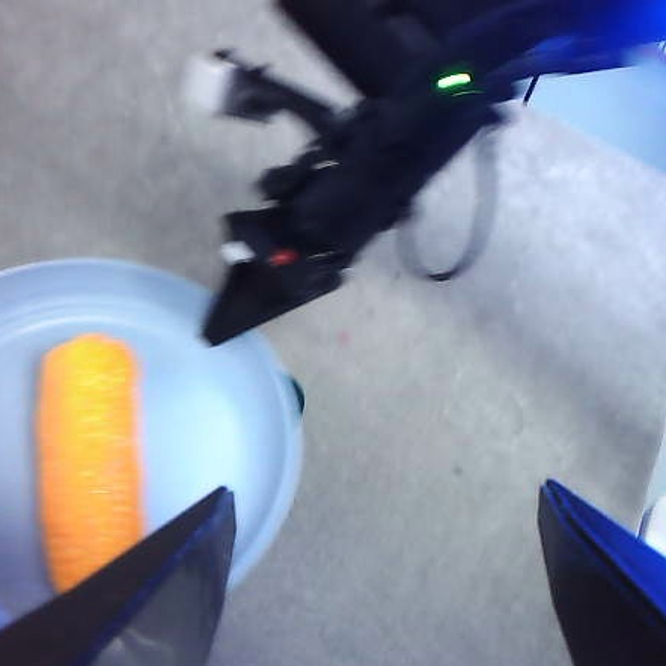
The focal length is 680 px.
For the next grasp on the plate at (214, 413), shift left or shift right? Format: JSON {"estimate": "left"}
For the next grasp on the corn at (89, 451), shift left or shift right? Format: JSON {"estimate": "left"}
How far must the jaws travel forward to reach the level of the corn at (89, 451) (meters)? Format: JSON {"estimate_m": 0.171}
